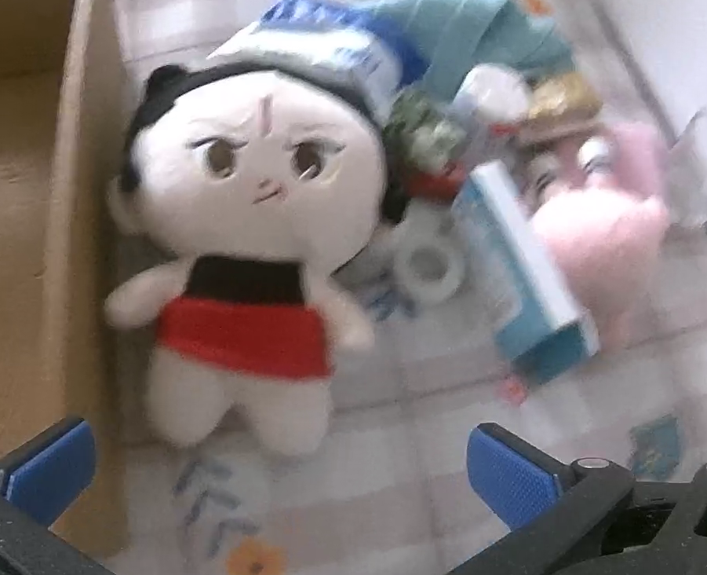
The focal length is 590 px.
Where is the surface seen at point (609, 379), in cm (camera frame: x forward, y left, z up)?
(37.7, -17.8, -6.2)

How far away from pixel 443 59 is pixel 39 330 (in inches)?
13.65

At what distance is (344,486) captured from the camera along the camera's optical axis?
0.32 meters

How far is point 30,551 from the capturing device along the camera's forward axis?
2.45 inches

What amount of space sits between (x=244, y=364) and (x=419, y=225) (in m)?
0.17

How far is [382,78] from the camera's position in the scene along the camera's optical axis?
1.227 feet

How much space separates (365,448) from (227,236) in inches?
5.76

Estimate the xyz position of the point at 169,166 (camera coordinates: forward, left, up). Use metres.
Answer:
(0.276, 0.090, 0.060)

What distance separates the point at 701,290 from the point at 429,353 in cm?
25.5

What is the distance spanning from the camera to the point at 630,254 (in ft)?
1.12

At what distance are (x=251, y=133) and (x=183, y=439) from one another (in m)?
0.16

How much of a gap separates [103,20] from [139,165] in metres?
0.13

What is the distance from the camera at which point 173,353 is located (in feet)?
0.93

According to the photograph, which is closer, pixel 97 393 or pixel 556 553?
pixel 556 553

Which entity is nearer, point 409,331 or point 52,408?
point 52,408

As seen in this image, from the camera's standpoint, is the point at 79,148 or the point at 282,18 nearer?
the point at 79,148

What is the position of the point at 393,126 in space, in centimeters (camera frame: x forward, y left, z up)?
(38.5, -2.8, 10.8)

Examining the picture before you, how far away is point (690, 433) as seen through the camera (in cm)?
36.8

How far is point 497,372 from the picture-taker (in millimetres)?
365

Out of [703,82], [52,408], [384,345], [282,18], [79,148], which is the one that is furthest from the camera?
[703,82]

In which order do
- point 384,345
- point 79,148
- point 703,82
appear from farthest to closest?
1. point 703,82
2. point 384,345
3. point 79,148

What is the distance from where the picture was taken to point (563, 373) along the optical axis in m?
0.37

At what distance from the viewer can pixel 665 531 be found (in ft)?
0.23
